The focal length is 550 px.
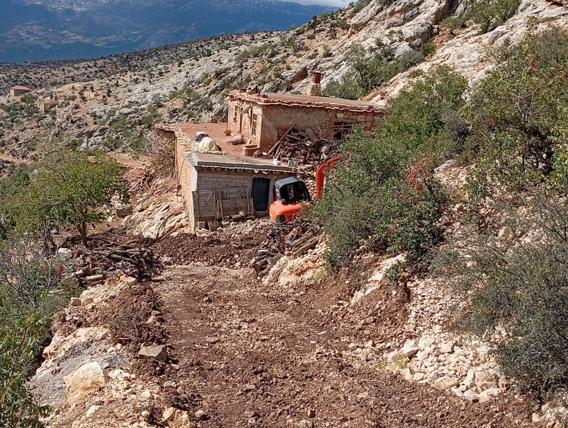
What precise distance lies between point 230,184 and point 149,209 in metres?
5.39

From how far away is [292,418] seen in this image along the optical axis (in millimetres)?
6957

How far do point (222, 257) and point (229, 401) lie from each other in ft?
24.1

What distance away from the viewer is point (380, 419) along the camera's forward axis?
6.81 meters

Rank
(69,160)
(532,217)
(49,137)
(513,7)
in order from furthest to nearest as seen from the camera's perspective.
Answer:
(49,137) → (513,7) → (69,160) → (532,217)

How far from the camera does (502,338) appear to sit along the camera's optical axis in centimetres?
746

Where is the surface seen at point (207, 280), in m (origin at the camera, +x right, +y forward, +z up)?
(-1.81, 12.95, -1.55)

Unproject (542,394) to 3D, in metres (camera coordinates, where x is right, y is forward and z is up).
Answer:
(2.95, 6.56, -2.06)

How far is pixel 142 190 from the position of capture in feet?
75.8

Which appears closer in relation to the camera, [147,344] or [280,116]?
[147,344]

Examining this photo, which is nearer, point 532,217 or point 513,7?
point 532,217

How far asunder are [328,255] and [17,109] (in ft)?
198

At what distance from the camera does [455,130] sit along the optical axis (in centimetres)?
1358

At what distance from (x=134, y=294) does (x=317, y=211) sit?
4.31 metres

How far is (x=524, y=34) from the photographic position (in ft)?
70.9

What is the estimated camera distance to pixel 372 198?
1118 centimetres

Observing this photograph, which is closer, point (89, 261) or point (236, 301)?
point (236, 301)

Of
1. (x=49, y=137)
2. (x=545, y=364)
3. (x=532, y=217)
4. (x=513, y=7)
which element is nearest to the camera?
(x=545, y=364)

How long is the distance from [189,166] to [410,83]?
9.61m

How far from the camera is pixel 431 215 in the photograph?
1031 centimetres

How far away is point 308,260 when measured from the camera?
12169 mm

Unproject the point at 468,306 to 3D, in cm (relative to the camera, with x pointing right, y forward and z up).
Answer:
(261, 808, -132)

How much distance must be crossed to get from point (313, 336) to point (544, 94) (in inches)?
250
